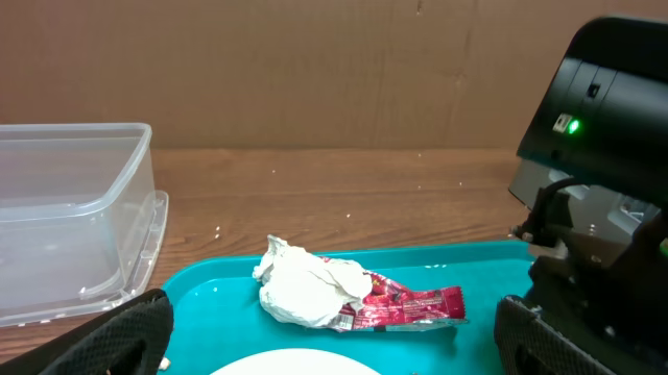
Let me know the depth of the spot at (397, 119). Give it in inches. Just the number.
24.4
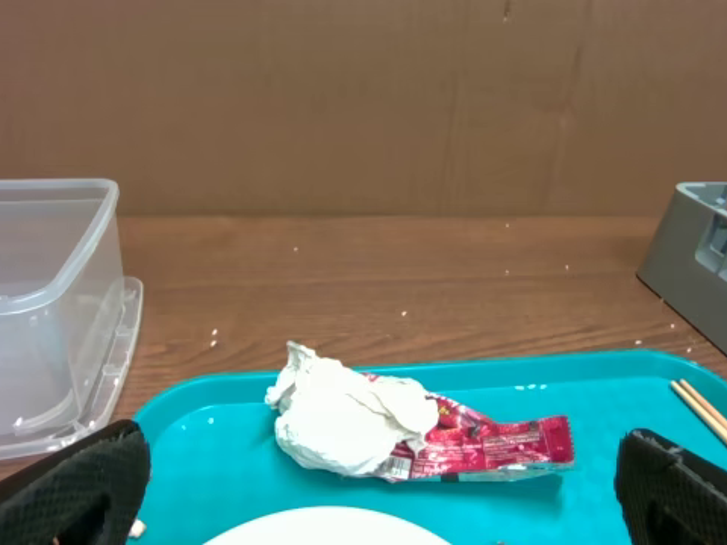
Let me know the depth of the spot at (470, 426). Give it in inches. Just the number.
11.4
